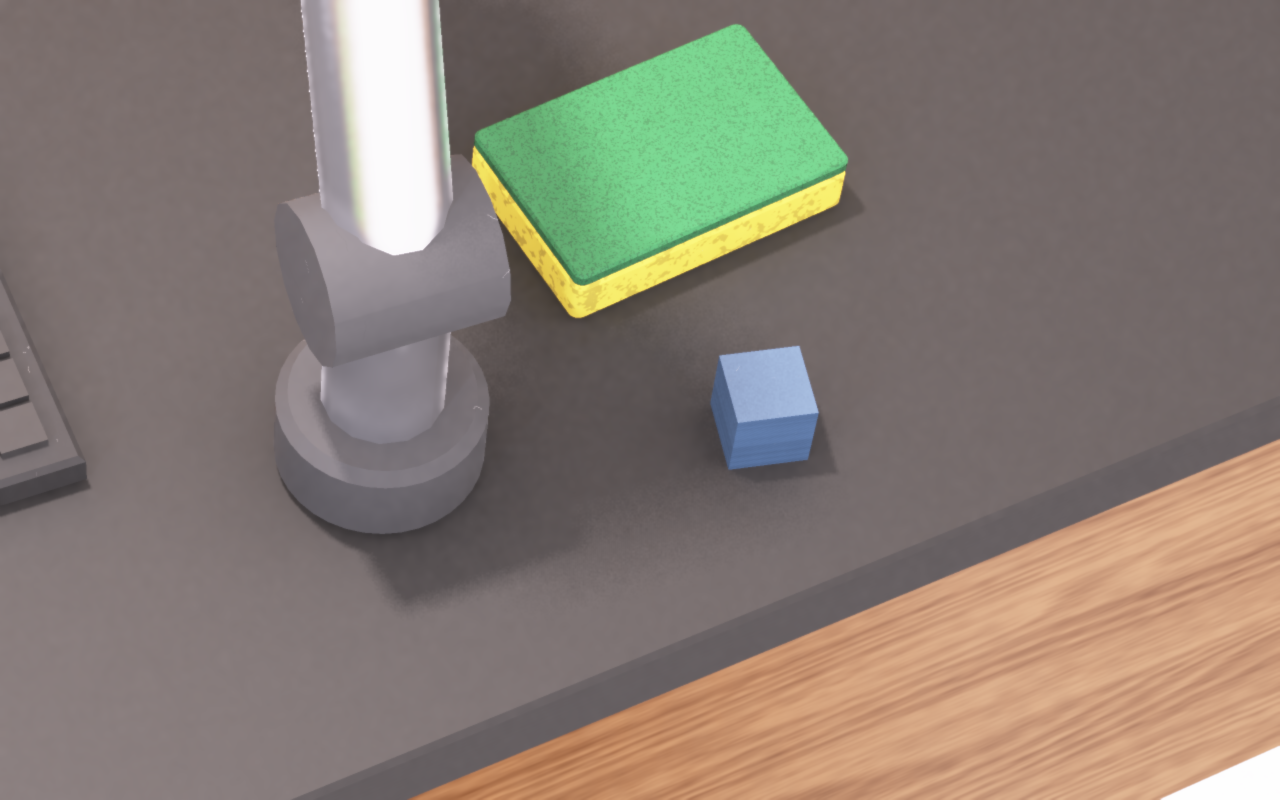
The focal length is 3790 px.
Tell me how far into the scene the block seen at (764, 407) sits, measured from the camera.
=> 4.1 ft
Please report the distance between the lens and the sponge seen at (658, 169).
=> 4.3 ft
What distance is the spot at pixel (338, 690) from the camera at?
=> 4.0 ft
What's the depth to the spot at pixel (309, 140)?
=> 4.4 ft
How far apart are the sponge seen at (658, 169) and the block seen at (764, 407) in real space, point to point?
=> 0.3 ft
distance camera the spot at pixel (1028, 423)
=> 4.3 ft
